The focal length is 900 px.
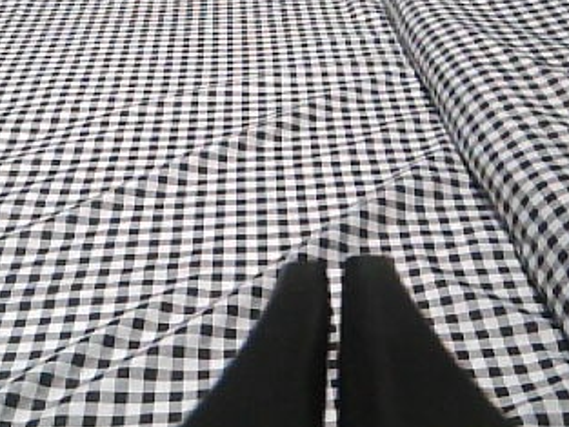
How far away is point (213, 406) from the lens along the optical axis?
0.08m

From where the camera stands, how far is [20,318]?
0.82m

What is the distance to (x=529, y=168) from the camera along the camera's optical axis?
0.84 m

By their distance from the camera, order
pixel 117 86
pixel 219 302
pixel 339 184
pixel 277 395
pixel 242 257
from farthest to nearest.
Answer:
1. pixel 117 86
2. pixel 339 184
3. pixel 242 257
4. pixel 219 302
5. pixel 277 395

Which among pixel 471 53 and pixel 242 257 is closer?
pixel 242 257

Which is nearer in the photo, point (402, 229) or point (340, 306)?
point (340, 306)

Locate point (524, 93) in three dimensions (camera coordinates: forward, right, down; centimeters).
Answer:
(94.5, 25.8, -12.7)

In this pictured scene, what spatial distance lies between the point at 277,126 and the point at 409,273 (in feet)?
1.00

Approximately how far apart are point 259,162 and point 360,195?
130 millimetres

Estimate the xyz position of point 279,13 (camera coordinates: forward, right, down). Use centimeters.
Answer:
(135.7, -0.9, -30.6)

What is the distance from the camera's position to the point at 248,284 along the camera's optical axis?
82.5 centimetres

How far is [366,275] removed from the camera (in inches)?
4.37

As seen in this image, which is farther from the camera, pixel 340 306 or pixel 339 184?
pixel 339 184

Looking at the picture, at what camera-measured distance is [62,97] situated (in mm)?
1165

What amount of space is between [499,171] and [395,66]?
356 mm

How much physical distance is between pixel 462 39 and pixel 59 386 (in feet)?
2.02

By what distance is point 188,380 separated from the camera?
747mm

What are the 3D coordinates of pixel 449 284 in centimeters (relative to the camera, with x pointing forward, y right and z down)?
(81.6, 14.9, 6.3)

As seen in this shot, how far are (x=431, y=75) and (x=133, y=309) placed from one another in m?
0.47

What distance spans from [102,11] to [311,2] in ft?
1.08

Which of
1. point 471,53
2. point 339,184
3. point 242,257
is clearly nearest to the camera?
point 242,257

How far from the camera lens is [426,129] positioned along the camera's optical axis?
1038 millimetres

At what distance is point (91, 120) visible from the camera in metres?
1.11
